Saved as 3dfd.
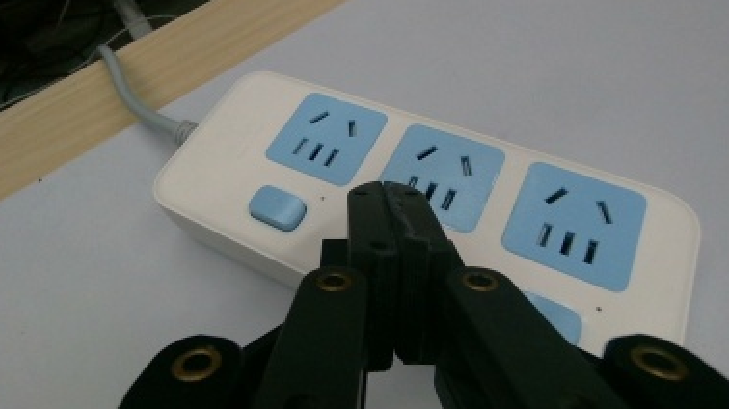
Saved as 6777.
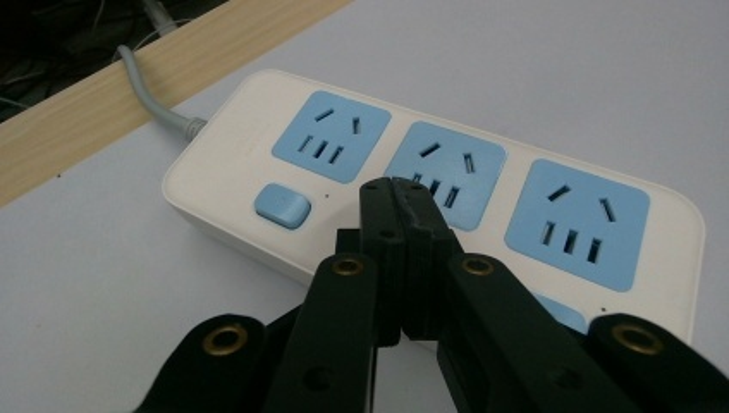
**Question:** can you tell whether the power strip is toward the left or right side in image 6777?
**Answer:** Right.

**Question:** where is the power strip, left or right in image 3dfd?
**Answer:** Left.

